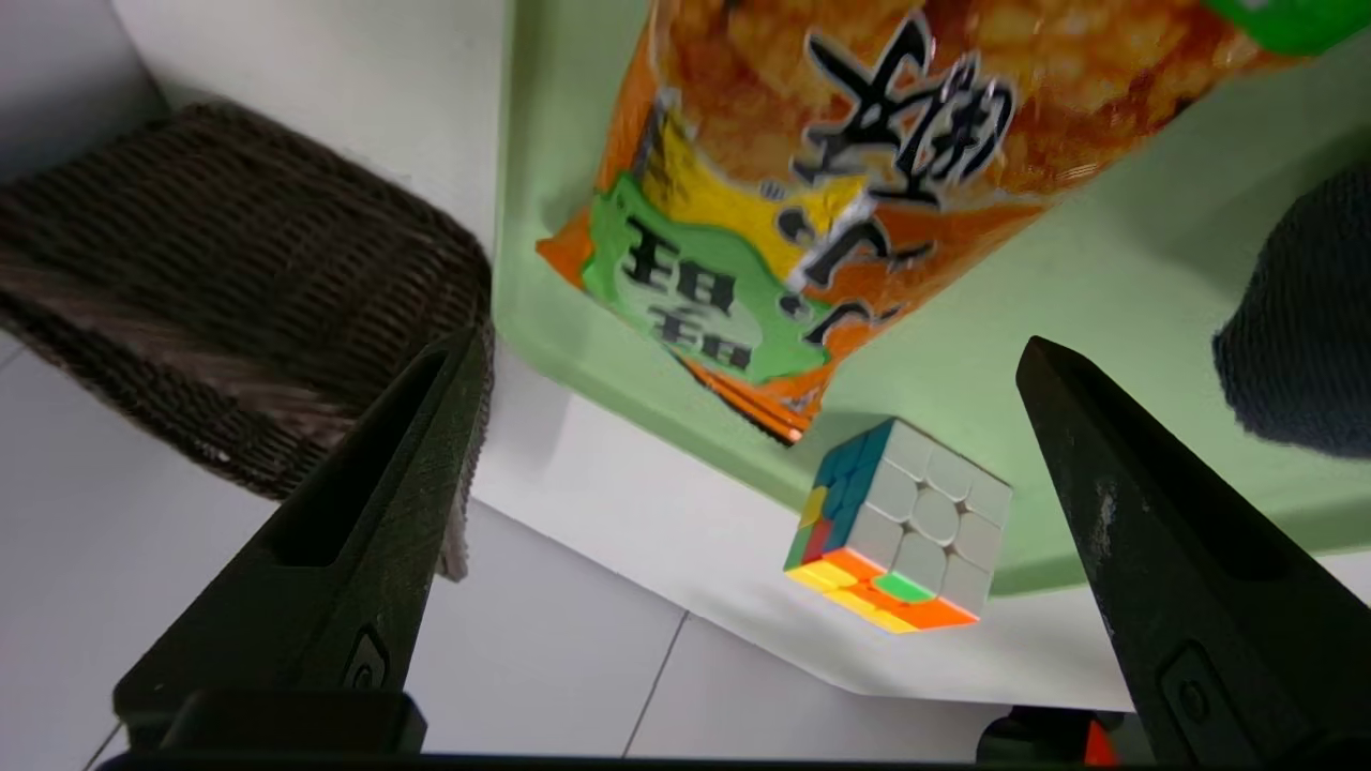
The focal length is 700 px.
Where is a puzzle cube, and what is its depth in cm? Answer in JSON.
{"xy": [906, 507], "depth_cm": 24.7}
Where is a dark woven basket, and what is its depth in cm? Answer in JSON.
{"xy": [236, 280], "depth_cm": 22.6}
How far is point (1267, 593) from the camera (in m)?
0.069
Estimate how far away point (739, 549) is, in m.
0.487
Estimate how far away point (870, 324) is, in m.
0.154
